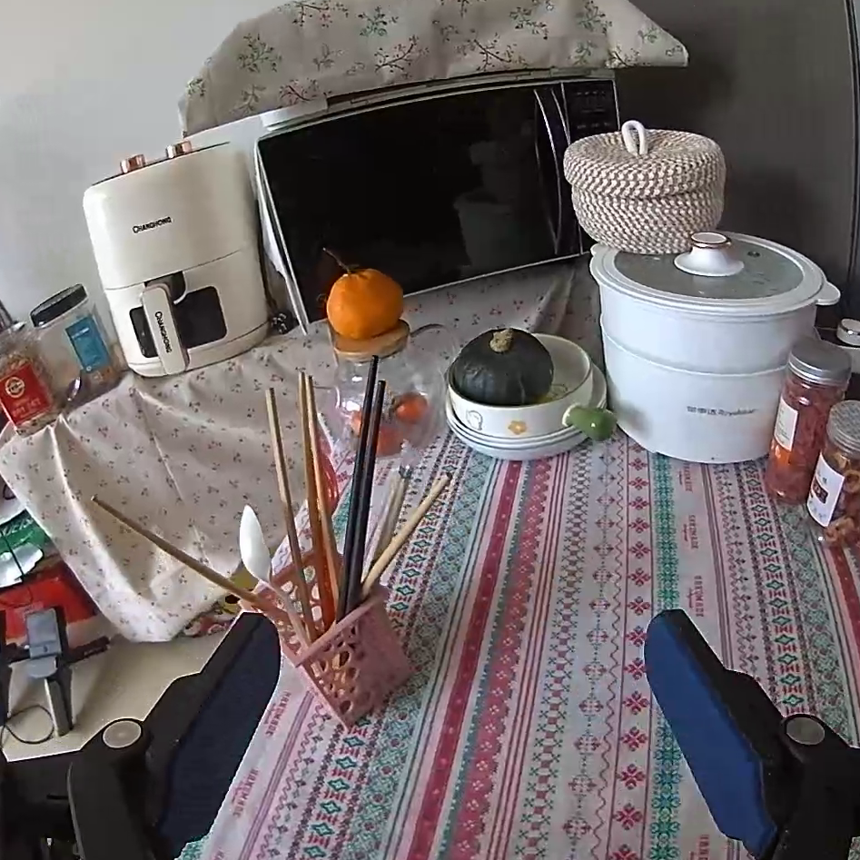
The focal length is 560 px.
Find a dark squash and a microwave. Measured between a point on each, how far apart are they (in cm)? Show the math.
Dark squash: at (504, 367), depth ≈ 53.4 cm
Microwave: at (439, 182), depth ≈ 59.7 cm
Gap across the image ≈ 25.0 cm
Depth gap = 59.7 - 53.4 = 6.3 cm
Distance = √(gap across the image² + depth gap²) = √(25.0² + 6.3²) = 25.8 cm
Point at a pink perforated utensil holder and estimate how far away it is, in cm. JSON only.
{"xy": [358, 662], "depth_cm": 35.0}
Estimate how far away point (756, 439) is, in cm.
47.5
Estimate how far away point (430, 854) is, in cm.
28.6
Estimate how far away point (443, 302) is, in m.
0.717
